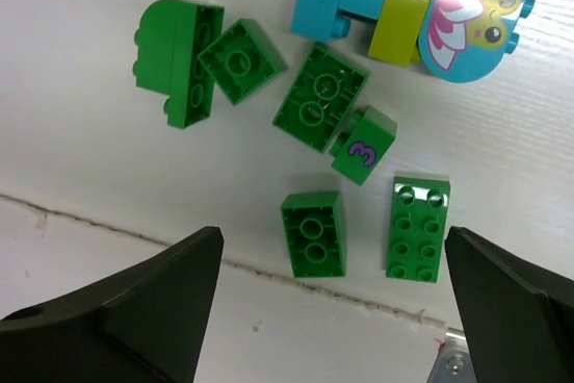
Distance from the fingertips to the green brick at (313, 219): 0.084m.
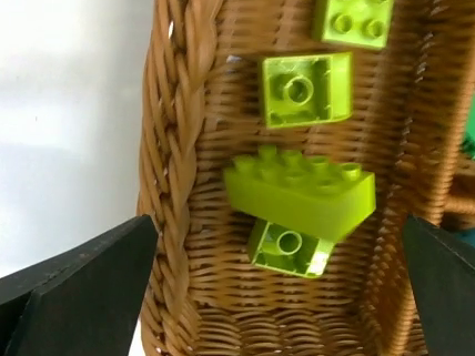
Distance from the fingertips to the wicker tray at (234, 329): 0.110m.
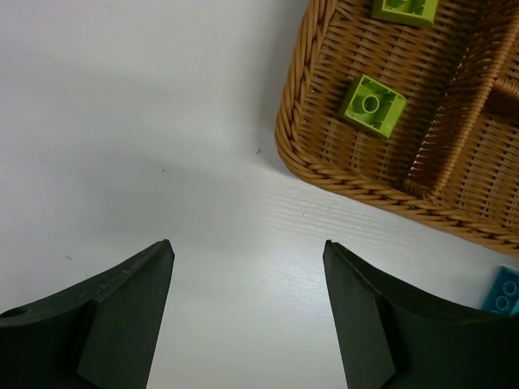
Distance from the fingertips to the green brick at (371, 105): 0.169m.
